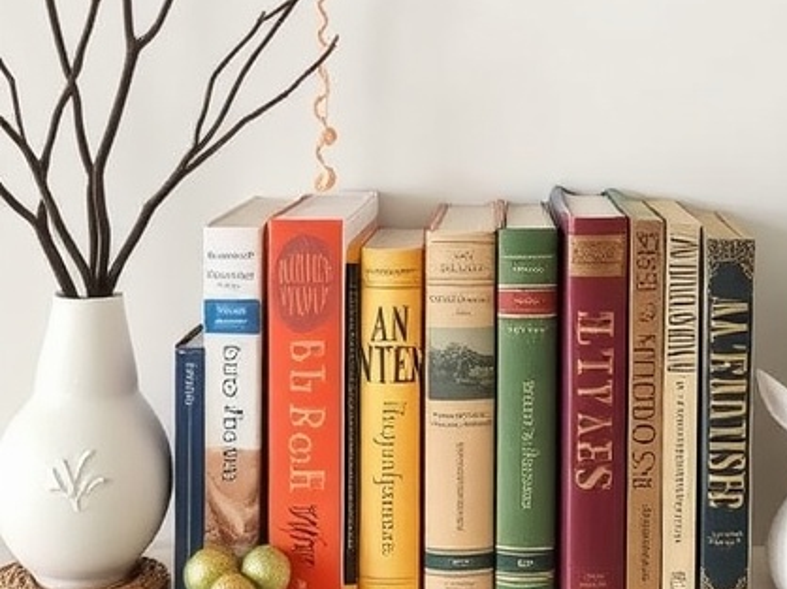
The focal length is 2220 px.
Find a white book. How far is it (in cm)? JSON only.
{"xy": [234, 369], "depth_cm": 124.4}
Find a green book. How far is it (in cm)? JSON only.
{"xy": [526, 407], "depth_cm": 124.6}
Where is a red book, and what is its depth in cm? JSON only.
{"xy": [594, 401], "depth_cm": 124.1}
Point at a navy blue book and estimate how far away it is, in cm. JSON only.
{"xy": [723, 418], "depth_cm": 124.2}
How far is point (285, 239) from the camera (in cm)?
123.4
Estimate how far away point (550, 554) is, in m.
1.253
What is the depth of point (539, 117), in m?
1.391
